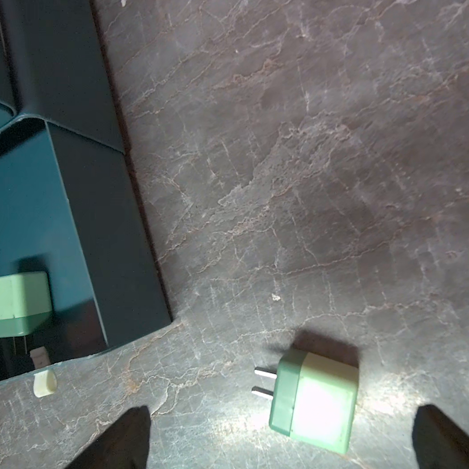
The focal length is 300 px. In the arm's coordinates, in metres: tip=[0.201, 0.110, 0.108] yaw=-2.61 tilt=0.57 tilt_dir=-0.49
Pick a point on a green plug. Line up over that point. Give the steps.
Green plug: pixel (316, 386)
Going straight down, the gripper lands at: (329, 343)
Error right in the picture ~ -0.003 m
Error up in the picture ~ -0.017 m
Picture right, in the arm's axes = (cos(yaw), sin(yaw)) = (cos(-2.61), sin(-2.61)) = (-0.862, -0.507)
Picture up, in the arm's axes = (-sin(yaw), cos(yaw)) = (0.507, -0.862)
Move = error right * picture right + error up * picture up = -0.003 * (-0.862, -0.507) + (-0.017) * (0.507, -0.862) = (-0.006, 0.016) m
Target = tip + move = (0.201, 0.110) + (-0.006, 0.016) = (0.195, 0.126) m
Distance to move = sqrt((-0.006)**2 + 0.016**2) = 0.017 m
Already lined up (within 0.02 m)? 0.017 < 0.02, so yes
